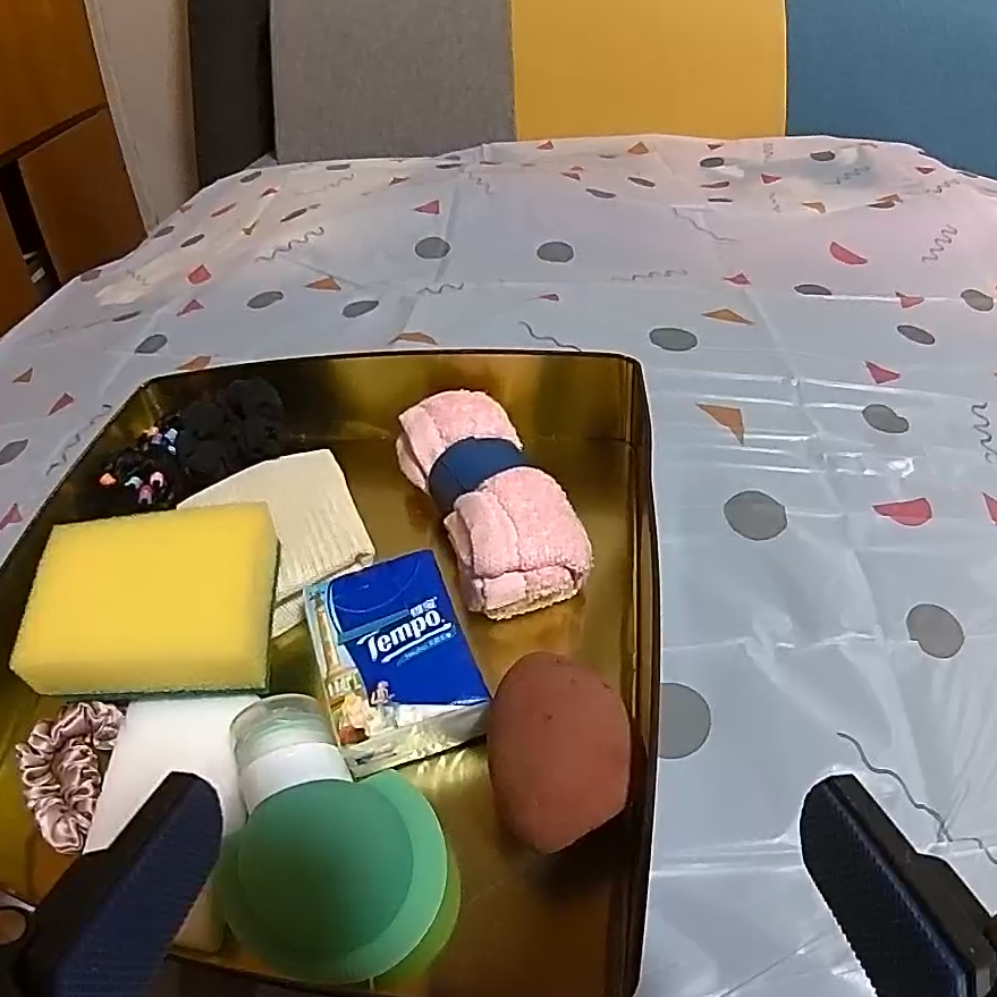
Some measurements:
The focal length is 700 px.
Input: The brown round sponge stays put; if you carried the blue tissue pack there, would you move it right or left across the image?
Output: Right
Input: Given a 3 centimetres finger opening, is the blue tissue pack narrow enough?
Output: No
